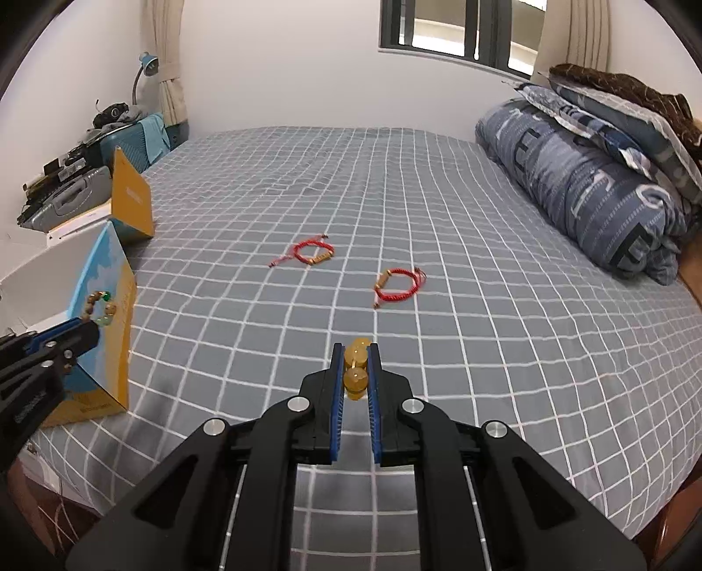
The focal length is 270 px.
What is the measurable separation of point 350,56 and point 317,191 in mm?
757

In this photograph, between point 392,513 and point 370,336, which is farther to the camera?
point 370,336

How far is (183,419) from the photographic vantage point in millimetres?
197

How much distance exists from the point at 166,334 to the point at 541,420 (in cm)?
43.8

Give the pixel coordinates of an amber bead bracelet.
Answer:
(356, 363)

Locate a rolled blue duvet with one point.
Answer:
[592, 198]

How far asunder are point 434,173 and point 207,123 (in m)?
1.125

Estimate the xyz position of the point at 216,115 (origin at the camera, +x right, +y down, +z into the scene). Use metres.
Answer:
(-0.694, -0.838, 0.996)

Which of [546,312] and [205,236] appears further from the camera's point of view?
[205,236]

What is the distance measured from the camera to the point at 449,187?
70.8 centimetres

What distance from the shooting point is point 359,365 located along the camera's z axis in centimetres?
11.0

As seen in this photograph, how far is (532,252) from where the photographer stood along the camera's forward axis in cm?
46.0

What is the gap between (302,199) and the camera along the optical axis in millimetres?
590

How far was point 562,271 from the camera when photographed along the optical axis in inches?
15.97

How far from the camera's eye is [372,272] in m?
0.381

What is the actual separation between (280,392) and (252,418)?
37 millimetres

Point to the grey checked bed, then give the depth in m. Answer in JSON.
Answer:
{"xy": [482, 351], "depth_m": 0.279}

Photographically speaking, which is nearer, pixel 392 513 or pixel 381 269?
pixel 392 513

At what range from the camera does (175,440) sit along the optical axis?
17.9cm

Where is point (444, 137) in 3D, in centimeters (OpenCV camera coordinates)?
(36.7, -63.8, 99.5)
